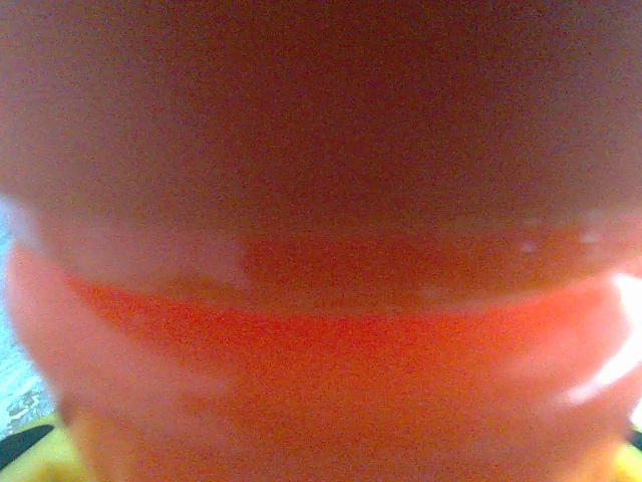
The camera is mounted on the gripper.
Would you say the spot at (21,369) lies more than 600 mm from where the camera is?
Answer:
No
Please tell me the depth of the spot at (9,377) as seen from the camera. Use mm. Tell me briefly.
Answer:
Estimated at 364 mm.
I need the actual distance from the spot at (9,377) to the spot at (21,369), not the on-screen one. Use mm. Tell me briefly.
Answer:
About 11 mm apart.
